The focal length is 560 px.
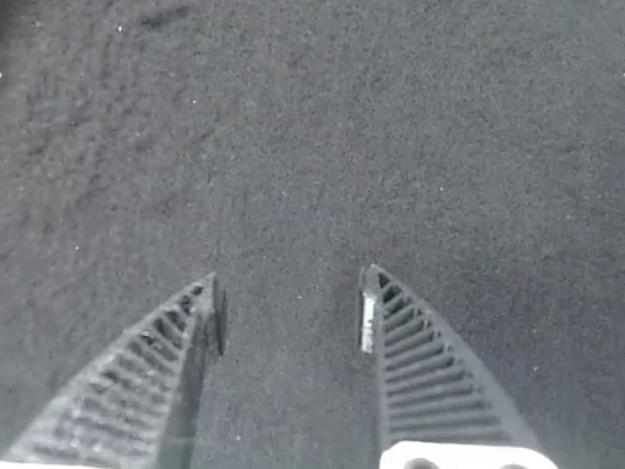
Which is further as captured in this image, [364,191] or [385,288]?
[364,191]

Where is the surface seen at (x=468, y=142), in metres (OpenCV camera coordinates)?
(0.053, -0.032, 0.196)

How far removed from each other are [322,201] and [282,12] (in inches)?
2.96

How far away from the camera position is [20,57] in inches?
8.04

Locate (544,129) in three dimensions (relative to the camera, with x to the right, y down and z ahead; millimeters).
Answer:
(79, -36, 196)

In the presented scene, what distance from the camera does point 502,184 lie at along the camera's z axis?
192mm

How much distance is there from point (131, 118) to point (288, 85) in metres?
0.059

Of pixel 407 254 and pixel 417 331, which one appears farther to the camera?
pixel 407 254

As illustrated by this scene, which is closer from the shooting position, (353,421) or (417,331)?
(417,331)

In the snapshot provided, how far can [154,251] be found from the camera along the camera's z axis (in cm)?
18.7

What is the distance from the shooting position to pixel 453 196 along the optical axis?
191mm

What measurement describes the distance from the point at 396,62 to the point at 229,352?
118 mm

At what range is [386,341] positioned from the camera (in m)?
0.113

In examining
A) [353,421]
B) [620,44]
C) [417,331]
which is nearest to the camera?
[417,331]

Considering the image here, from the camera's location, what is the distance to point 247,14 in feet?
0.682

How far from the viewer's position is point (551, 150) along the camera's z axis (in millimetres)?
195

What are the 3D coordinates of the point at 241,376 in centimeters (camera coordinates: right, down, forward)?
(-2.3, 4.5, 17.8)

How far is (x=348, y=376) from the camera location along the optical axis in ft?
0.586

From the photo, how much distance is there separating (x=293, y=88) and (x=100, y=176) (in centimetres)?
7.6

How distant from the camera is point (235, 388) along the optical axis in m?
0.177

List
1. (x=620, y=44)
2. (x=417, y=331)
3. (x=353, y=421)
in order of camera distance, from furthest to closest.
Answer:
(x=620, y=44)
(x=353, y=421)
(x=417, y=331)

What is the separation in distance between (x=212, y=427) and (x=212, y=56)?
0.130 metres
